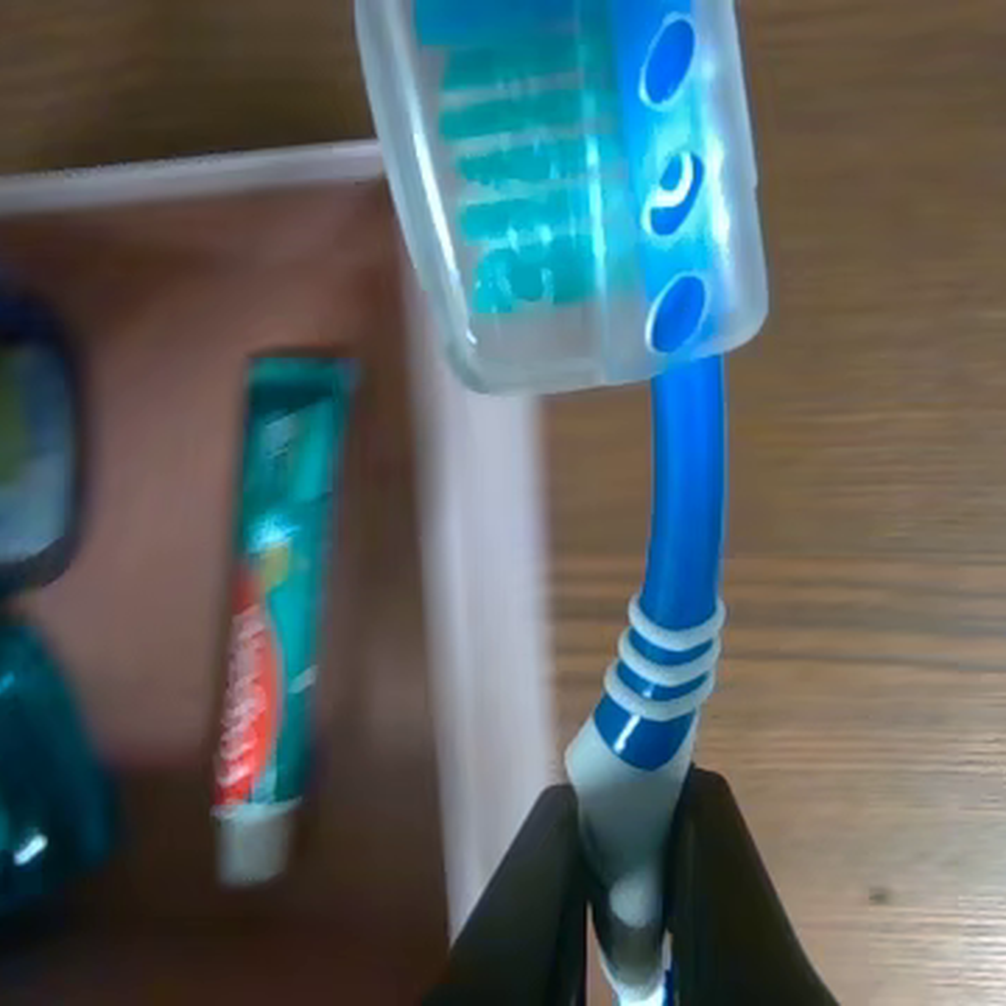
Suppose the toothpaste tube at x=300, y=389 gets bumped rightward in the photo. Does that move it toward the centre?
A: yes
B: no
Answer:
A
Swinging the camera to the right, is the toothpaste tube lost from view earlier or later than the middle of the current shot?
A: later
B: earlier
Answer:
B
